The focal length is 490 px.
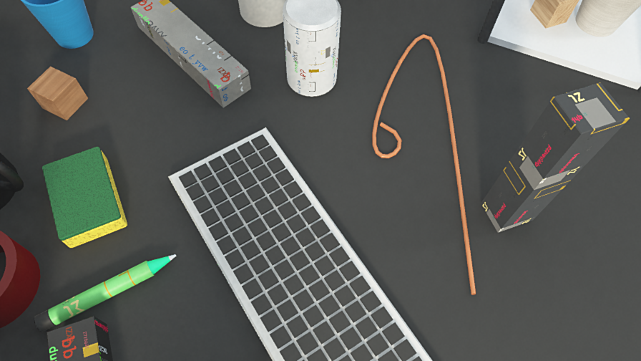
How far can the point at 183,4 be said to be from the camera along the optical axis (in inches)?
28.52

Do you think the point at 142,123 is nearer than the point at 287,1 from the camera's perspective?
No

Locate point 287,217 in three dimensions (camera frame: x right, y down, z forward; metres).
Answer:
(-0.037, 0.041, 0.542)

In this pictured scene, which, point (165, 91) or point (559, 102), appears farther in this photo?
point (165, 91)

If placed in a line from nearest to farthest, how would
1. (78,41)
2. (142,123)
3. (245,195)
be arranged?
(245,195)
(142,123)
(78,41)

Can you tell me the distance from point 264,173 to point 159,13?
28.1 centimetres

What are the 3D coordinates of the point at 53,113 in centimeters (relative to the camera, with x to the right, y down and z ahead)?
(-33.9, -8.5, 62.4)

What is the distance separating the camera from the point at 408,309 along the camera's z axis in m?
0.51

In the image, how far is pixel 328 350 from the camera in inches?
18.70

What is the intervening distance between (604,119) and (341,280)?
280mm

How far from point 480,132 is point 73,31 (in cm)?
54.9

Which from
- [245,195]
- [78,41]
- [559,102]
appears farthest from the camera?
[78,41]

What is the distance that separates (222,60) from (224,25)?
108 mm

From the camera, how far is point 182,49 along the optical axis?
63.3cm

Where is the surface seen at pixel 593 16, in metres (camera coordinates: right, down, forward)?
(0.371, -0.222, 0.668)

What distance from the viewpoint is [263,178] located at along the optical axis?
22.30 inches

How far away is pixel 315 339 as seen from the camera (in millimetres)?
480

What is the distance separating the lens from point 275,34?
69.9cm

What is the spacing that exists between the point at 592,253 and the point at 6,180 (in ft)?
2.17

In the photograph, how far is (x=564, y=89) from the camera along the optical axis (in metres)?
0.66

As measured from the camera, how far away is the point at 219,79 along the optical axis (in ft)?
2.00

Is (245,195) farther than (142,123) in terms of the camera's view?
No

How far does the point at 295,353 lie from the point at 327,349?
3.1 cm
